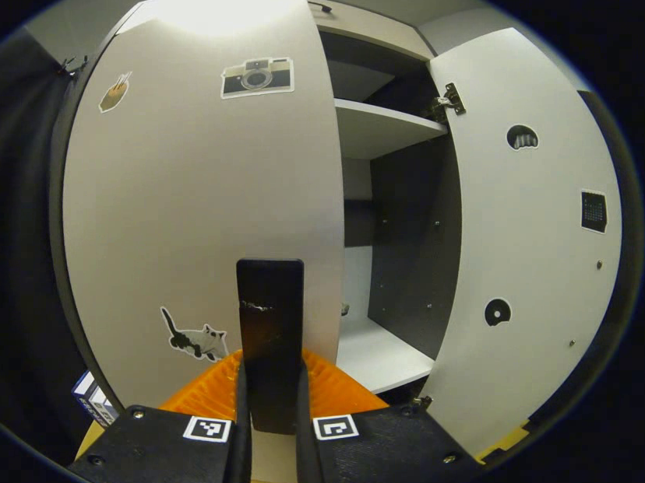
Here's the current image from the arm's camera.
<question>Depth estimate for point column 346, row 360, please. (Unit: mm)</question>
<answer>About 411 mm.</answer>
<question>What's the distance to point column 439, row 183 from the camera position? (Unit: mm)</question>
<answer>About 357 mm.</answer>
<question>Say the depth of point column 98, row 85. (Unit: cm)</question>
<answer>About 11.2 cm.</answer>
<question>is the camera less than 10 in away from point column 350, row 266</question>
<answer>No.</answer>
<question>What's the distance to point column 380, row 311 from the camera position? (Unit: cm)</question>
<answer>About 54.4 cm.</answer>
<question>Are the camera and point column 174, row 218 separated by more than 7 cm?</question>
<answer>Yes.</answer>
